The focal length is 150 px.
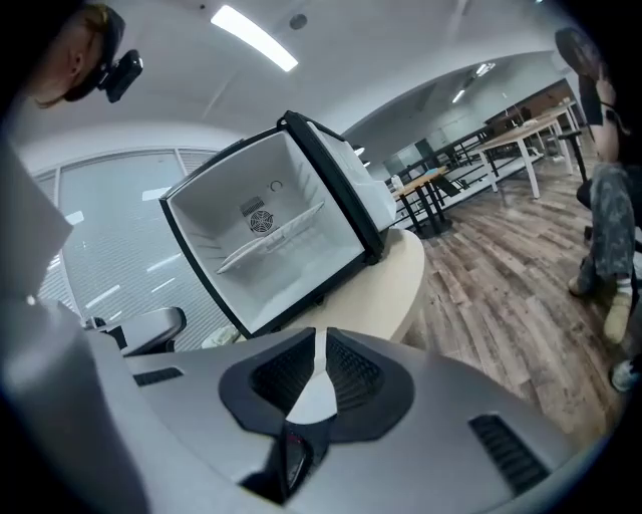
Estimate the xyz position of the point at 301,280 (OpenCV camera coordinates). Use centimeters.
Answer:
(-6.5, 8.6, 50.9)

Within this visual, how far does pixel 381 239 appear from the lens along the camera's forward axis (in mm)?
393

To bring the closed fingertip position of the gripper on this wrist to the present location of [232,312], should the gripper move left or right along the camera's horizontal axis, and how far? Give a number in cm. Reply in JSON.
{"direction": "left", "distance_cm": 21.3}

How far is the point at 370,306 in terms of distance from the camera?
0.268m

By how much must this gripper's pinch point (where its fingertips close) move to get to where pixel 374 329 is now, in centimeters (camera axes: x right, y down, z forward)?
(8.9, 6.0, 10.4)

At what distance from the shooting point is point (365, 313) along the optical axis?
0.260m

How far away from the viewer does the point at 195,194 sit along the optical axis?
343mm

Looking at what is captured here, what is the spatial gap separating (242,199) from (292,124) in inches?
12.82

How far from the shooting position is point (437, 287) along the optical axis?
107.4 cm

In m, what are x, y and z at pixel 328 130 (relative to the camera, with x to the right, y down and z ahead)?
(0.031, -0.478, 0.484)

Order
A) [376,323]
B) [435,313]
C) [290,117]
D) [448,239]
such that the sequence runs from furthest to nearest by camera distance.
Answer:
1. [448,239]
2. [435,313]
3. [290,117]
4. [376,323]

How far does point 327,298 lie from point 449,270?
1.348 m

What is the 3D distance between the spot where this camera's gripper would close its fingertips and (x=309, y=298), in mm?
288

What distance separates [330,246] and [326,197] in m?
0.237

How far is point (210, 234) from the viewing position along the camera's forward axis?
465 millimetres

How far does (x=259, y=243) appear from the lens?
0.387 meters

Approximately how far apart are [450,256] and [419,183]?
0.919 m

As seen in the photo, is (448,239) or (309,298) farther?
(448,239)

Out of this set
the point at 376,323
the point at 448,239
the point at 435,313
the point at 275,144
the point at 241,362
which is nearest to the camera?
the point at 241,362

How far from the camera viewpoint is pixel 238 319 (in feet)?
1.113

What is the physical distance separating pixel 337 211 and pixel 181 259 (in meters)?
1.113

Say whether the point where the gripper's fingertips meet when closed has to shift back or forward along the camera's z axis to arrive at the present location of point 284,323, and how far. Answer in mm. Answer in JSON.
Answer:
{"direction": "forward", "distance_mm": 282}

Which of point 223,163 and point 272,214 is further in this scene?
point 272,214

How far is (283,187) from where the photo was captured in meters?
0.565

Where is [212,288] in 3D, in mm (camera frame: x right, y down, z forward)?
(-266, 82, 324)

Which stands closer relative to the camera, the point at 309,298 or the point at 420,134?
the point at 309,298

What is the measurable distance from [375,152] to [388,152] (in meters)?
0.324
